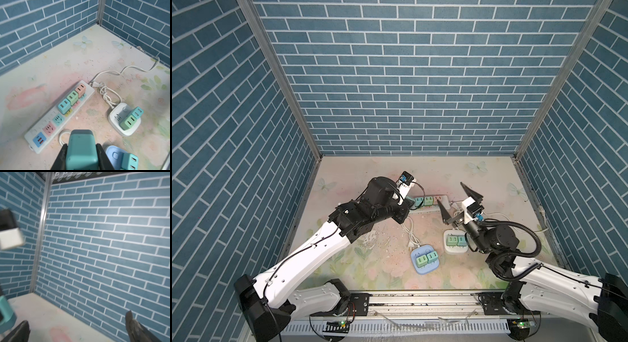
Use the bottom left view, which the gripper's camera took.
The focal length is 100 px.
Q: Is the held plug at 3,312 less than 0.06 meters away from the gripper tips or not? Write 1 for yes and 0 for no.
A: 0
